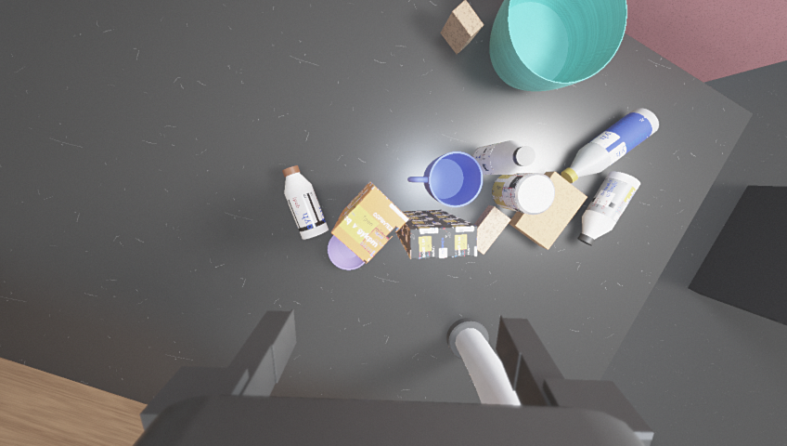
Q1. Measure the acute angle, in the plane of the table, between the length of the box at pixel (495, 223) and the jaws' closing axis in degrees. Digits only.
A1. 54

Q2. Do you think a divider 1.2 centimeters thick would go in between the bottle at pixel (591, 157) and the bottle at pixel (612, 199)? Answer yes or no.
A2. yes

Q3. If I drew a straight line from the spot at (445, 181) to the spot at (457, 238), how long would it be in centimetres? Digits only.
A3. 22.0

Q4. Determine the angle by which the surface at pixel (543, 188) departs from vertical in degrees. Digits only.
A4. 90

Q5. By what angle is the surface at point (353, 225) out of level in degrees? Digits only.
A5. 0

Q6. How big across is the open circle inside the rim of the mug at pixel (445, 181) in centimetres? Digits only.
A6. 9.1

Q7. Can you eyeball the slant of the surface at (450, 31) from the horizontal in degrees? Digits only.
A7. 90

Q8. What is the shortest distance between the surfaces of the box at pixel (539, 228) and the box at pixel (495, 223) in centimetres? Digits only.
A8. 1.4

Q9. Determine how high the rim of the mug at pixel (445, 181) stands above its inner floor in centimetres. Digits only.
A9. 8.6

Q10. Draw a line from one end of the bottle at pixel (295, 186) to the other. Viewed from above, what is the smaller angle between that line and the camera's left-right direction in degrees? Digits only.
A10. 71

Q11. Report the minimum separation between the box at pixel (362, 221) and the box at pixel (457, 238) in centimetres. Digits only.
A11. 1.8

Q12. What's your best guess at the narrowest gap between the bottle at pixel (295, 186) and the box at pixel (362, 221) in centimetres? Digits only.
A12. 3.6

